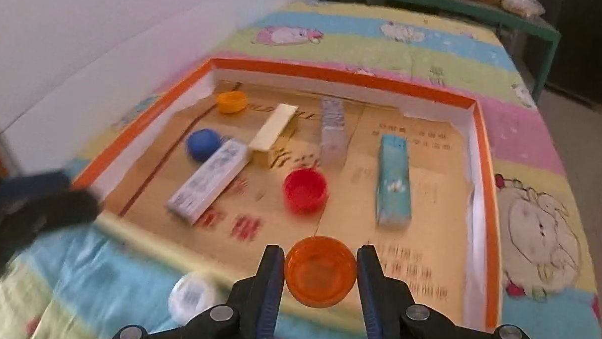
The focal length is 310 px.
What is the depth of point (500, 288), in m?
0.135
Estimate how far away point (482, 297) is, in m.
0.148
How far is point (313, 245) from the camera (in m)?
0.123
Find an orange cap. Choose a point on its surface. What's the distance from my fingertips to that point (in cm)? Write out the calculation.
Where the fingertips would meet: pixel (324, 259), depth ≈ 12.9 cm
Orange cap: pixel (318, 265), depth ≈ 11.9 cm
Forward = object depth − fingertip depth = 11.9 − 12.9 = -1.0 cm
Right of the fingertips ≈ -0.2 cm
Down from the fingertips ≈ 0.0 cm
Distance = √(forward² + right² + down²) = √((-1.0)² + (-0.2)² + 0.0²) = 1.0 cm
